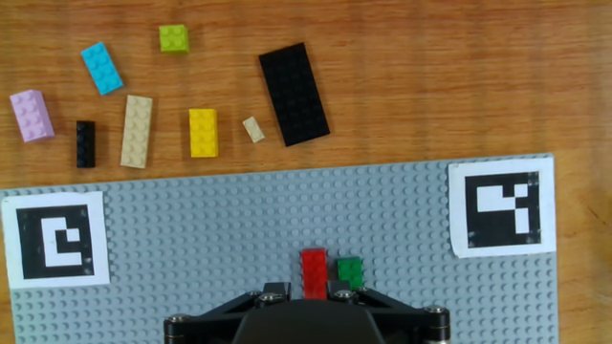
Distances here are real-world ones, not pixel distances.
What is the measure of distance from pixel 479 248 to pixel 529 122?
9.3 cm

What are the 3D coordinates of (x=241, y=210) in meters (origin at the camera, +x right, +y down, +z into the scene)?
(-0.048, 0.023, 0.301)

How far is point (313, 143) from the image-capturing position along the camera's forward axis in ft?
0.98

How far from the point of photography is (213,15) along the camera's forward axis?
0.29 metres

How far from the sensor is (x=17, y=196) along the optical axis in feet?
0.98

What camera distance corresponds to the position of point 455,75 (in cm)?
29.5

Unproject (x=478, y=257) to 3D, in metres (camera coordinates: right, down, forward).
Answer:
(0.118, 0.055, 0.302)

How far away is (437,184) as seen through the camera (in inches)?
11.77

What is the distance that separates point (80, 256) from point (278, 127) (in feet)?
0.54

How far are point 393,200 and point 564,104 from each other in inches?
5.24

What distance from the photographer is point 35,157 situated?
30.2 centimetres

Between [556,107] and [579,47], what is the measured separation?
0.142 feet

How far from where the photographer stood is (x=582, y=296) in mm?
305

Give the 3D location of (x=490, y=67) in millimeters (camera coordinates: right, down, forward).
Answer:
(122, -75, 294)

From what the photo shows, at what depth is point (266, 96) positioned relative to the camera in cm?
29.8

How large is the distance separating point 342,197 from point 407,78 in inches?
3.64

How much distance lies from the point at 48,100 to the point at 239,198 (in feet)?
0.49

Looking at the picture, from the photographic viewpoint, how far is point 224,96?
11.73 inches
